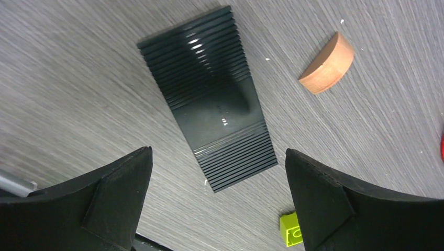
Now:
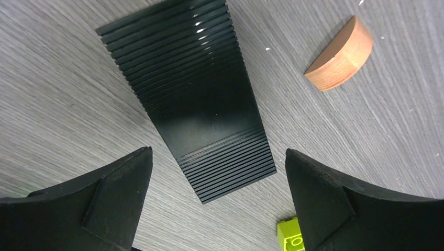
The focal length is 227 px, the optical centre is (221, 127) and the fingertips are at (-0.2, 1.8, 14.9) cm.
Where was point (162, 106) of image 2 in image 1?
[183, 105]
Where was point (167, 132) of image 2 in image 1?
[186, 127]
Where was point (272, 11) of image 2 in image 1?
[270, 29]
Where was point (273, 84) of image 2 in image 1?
[272, 88]
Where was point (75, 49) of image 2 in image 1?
[113, 60]
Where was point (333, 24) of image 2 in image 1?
[320, 38]
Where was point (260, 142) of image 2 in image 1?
[262, 137]
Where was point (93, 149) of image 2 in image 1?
[121, 145]
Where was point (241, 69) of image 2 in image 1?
[246, 75]
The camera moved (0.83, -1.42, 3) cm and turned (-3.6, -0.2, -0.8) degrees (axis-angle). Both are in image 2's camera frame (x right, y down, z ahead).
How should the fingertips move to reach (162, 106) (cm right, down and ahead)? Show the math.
Match in image 1: (183, 105)
Lens distortion: small
Without the rotation = (183, 105) rotated by (3.6, 0.2, 0.8) degrees = (184, 90)
Parallax in x = 184 − 162 = 22 px
Pixels from centre = 184 − 221 = -37 px
Depth = (focal length × move right − pixels from centre × move ahead) ÷ parallax = (227 × 0.83 − (-37) × 3) ÷ 22 = (188.41 − (-111)) ÷ 22 = 299.41 ÷ 22 = 13.6 cm
Right of the camera = (x − centre x) × depth ÷ focal length = (162 − 221) × 13.6 ÷ 227 = -3.5 cm
Down from the camera = (y − centre y) × depth ÷ focal length = (106 − 127) × 13.6 ÷ 227 = -1.3 cm
Offset = (right, down, depth) − fingertips = (-3.5, -1.3, 13.6) − (-0.2, 1.8, 14.9) = (-3.3, -3.1, -1.3) cm
If I closed now, would that point be between the fingertips? no
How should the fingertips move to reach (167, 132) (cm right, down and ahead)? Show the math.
Match in image 1: (186, 127)
Lens distortion: small
Without the rotation = (186, 127) rotated by (3.6, 0.2, 0.8) degrees = (187, 112)
Parallax in x = 187 − 167 = 20 px
Pixels from centre = 187 − 221 = -34 px
Depth = (focal length × move right − pixels from centre × move ahead) ÷ parallax = (227 × 0.83 − (-34) × 3) ÷ 20 = (188.41 − (-102)) ÷ 20 = 290.41 ÷ 20 = 14.5 cm
Right of the camera = (x − centre x) × depth ÷ focal length = (167 − 221) × 14.5 ÷ 227 = -3.4 cm
Down from the camera = (y − centre y) × depth ÷ focal length = (132 − 127) × 14.5 ÷ 227 = 0.3 cm
Offset = (right, down, depth) − fingertips = (-3.4, 0.3, 14.5) − (-0.2, 1.8, 14.9) = (-3.2, -1.5, -0.4) cm
If I closed now, would that point be between the fingertips? maybe
